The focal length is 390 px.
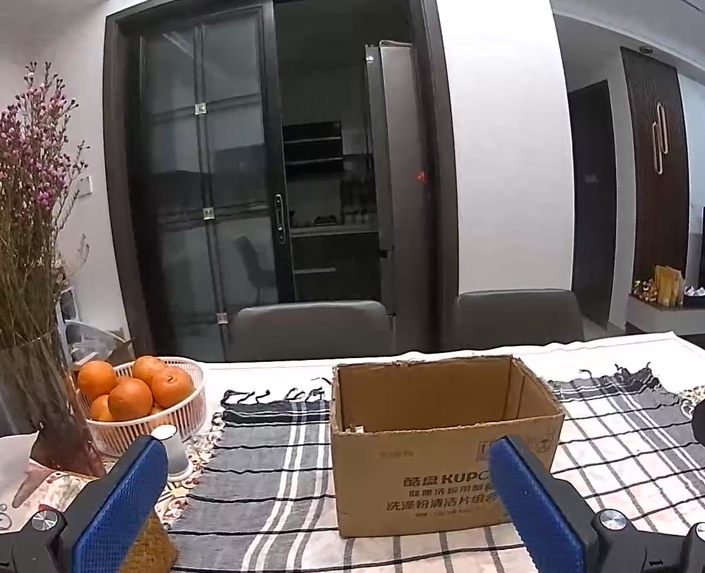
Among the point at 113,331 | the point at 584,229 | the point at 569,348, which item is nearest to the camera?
the point at 569,348

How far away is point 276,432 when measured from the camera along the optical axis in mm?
576

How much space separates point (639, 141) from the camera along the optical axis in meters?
2.199

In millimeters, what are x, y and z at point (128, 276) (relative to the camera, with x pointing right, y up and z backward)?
(-1072, 71, -1665)

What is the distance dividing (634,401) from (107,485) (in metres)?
0.778

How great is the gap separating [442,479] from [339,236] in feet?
10.931

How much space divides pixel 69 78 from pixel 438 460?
2.191 m

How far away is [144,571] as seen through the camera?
0.254 metres

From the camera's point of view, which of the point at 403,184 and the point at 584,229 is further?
the point at 584,229

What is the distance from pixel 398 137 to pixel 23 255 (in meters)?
1.672

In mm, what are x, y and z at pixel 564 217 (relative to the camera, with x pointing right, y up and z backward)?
(981, 340, -1603)

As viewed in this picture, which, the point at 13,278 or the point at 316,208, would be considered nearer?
the point at 13,278

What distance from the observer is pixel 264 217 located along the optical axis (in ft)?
5.577

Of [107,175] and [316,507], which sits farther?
[107,175]

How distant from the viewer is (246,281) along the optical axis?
177.2cm

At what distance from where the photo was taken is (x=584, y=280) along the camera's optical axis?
10.445 ft

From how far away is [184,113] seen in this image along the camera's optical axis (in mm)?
1580

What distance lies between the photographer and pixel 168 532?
35.7 centimetres

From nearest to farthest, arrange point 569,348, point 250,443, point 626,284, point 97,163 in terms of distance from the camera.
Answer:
1. point 250,443
2. point 569,348
3. point 97,163
4. point 626,284

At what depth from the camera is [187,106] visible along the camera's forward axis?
1.573m

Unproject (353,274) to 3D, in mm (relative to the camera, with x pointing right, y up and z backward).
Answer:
(12, 113, -3664)

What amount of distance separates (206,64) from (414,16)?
977 mm

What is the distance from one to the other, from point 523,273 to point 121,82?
2098 millimetres
